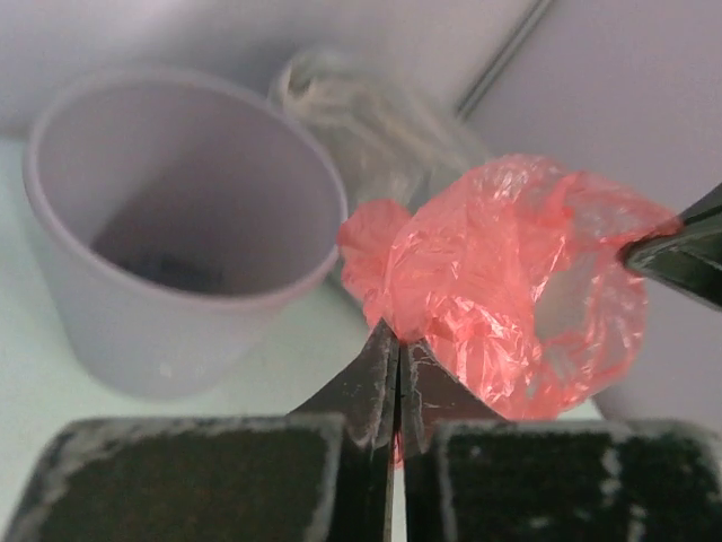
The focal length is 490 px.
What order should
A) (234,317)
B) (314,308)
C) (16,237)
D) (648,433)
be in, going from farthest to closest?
(314,308) > (16,237) > (234,317) > (648,433)

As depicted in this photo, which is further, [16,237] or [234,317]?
[16,237]

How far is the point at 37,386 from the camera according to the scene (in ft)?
1.698

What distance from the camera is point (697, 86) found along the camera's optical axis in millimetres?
715

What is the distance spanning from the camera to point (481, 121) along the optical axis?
41.16 inches

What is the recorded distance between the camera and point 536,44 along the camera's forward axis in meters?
0.921

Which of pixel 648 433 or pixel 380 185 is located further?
pixel 380 185

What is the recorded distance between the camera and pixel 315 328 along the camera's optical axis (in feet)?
2.284

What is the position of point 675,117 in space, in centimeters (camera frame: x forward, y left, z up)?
(74.7, -51.6, 25.2)

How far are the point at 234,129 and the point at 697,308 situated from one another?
72.3 cm

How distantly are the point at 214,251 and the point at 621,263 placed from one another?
0.489m

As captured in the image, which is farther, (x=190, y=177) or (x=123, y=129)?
(x=190, y=177)

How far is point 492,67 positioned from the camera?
3.247 ft

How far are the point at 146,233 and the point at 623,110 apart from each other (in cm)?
78.1

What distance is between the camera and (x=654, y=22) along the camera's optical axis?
2.462 ft

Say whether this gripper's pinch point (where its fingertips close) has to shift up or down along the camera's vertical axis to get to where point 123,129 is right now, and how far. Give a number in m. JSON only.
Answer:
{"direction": "up", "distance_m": 0.148}

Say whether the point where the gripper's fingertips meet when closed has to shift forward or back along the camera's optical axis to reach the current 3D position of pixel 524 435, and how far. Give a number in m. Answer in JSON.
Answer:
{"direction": "back", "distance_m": 0.116}

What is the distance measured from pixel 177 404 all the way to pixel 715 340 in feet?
2.531

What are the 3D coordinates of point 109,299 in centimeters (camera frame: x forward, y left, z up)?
(36.1, 17.7, -2.1)

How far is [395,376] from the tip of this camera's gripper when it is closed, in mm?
47

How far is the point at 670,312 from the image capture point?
0.749 meters

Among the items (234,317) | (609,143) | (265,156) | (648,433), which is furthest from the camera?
(609,143)

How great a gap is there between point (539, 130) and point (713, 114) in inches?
12.05

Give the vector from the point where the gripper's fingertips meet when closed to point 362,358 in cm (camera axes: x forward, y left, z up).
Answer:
(-4.0, 1.2, -0.1)

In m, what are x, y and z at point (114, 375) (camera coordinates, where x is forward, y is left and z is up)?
(0.503, 0.243, -0.104)

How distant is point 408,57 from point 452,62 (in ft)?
0.384

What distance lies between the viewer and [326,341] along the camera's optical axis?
69.1 centimetres
